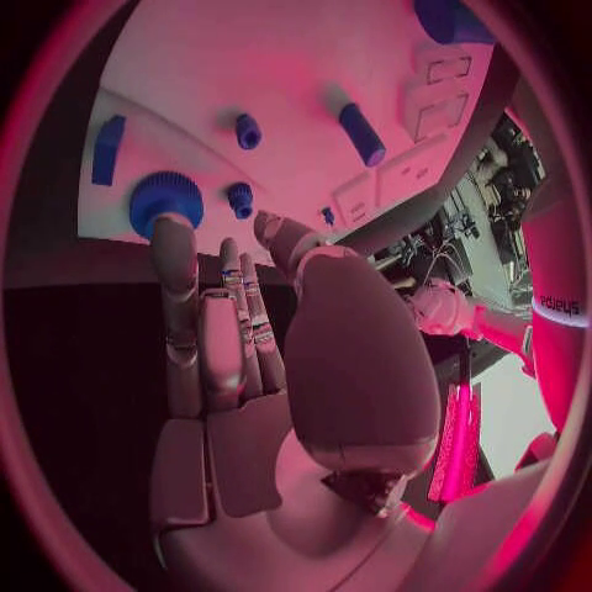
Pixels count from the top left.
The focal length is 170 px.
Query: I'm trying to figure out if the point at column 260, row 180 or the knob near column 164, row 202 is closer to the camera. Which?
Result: the knob near column 164, row 202
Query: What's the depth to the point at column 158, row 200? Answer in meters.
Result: around 0.089 metres
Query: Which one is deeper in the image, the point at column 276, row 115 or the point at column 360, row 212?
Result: the point at column 360, row 212
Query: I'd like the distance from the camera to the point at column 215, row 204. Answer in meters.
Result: around 0.136 metres
